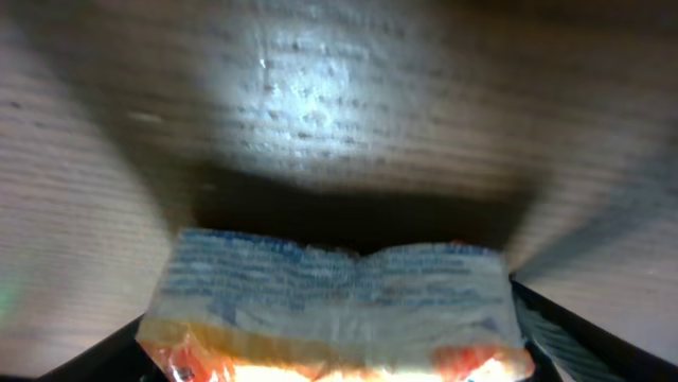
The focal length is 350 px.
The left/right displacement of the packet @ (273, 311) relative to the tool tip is 1.1 cm left.
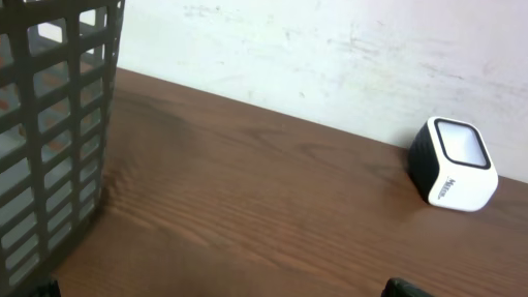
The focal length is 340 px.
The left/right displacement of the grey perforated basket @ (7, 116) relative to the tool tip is 10.2 cm left.
